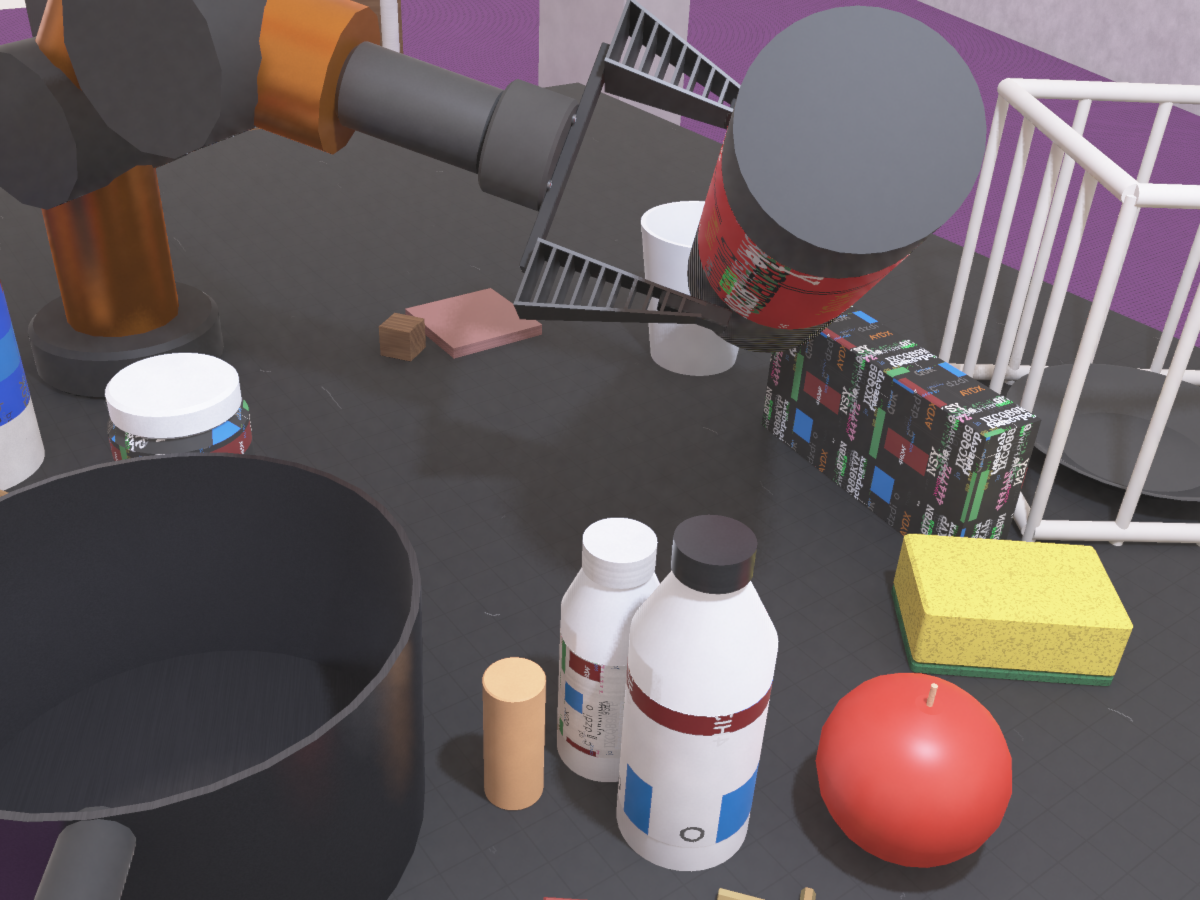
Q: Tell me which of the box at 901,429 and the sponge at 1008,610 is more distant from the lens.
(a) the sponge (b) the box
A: (b)
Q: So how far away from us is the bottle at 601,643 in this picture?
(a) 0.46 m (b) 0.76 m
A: (a)
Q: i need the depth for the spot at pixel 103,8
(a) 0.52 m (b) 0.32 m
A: (a)
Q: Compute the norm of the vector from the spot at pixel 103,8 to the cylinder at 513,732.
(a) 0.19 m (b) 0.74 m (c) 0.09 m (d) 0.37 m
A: (d)
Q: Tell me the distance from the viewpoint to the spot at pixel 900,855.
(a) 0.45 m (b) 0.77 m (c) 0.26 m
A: (a)
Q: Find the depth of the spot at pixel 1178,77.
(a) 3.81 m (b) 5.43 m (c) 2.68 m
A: (a)
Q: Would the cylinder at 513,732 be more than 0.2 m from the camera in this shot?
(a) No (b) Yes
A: (b)
